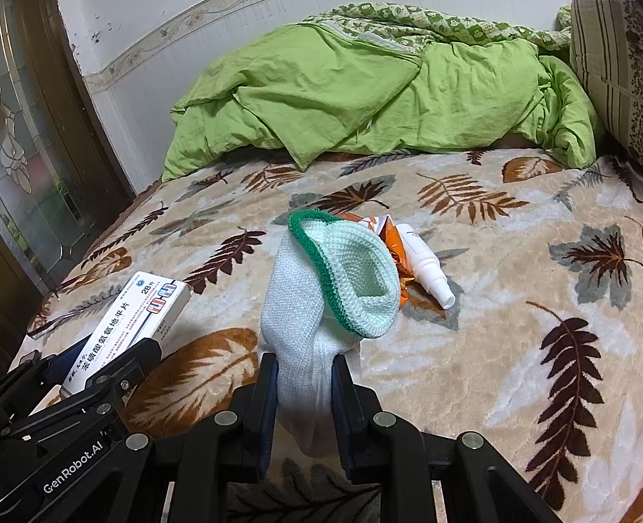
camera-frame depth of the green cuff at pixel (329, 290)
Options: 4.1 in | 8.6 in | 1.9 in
4.1 in
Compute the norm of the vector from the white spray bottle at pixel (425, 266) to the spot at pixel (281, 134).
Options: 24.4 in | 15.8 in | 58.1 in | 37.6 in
15.8 in
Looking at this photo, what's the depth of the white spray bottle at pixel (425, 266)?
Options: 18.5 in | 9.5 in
9.5 in
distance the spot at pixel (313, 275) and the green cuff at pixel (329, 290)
0.4 in.
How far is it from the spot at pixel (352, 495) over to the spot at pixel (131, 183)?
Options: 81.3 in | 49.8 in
49.8 in
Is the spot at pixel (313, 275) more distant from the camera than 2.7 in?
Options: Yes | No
Yes
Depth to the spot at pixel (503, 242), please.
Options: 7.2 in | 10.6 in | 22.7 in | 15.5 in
10.6 in
